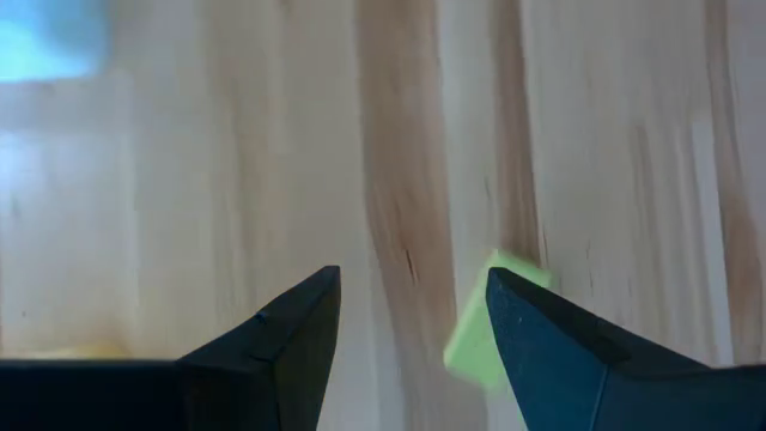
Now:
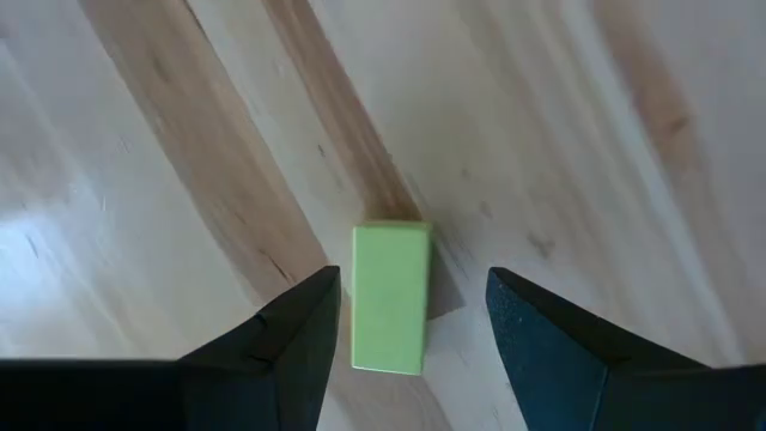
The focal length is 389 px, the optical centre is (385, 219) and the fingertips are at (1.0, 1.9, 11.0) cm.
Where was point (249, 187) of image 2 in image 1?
[417, 190]
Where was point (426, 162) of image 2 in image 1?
[561, 225]
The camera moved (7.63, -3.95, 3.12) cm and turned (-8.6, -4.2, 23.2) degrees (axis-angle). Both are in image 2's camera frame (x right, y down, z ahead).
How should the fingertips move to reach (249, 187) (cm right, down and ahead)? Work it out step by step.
Same point in image 1: (417, 190)
Lens distortion: small
Corrected for the turn = (417, 190) rotated by (8.6, 4.2, -23.2) degrees = (420, 115)
Parallax in x = 420 - 249 = 171 px
Pixels from centre = 420 - 385 = 35 px
Depth = (focal length × move right - pixels from centre × move ahead) / parallax = (389 × 7.63 - 35 × 3.12) / 171 = (2968.07 - 109.2) / 171 = 2858.87 / 171 = 16.7 cm
Right of the camera = (x - centre x) × depth / focal length = (249 - 385) × 16.7 / 389 = -5.8 cm
Down from the camera = (y - centre y) × depth / focal length = (187 - 219) × 16.7 / 389 = -1.4 cm
Offset = (right, down, depth) - fingertips = (-5.8, -1.4, 16.7) - (1.0, 1.9, 11.0) = (-6.8, -3.3, 5.7) cm
If I closed now, would that point be between the fingertips? no
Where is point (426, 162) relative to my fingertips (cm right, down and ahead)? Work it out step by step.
Same point in image 1: (561, 225)
Lens distortion: small
Corrected for the turn = (561, 225) rotated by (8.6, 4.2, -23.2) degrees = (576, 87)
Parallax in x = 576 - 426 = 150 px
Pixels from centre = 576 - 385 = 191 px
Depth = (focal length × move right - pixels from centre × move ahead) / parallax = (389 × 7.63 - 191 × 3.12) / 150 = (2968.07 - 595.92) / 150 = 2372.15 / 150 = 15.8 cm
Right of the camera = (x - centre x) × depth / focal length = (426 - 385) × 15.8 / 389 = 1.7 cm
Down from the camera = (y - centre y) × depth / focal length = (162 - 219) × 15.8 / 389 = -2.3 cm
Offset = (right, down, depth) - fingertips = (1.7, -2.3, 15.8) - (1.0, 1.9, 11.0) = (0.7, -4.2, 4.8) cm
If I closed now, would that point be between the fingertips? no
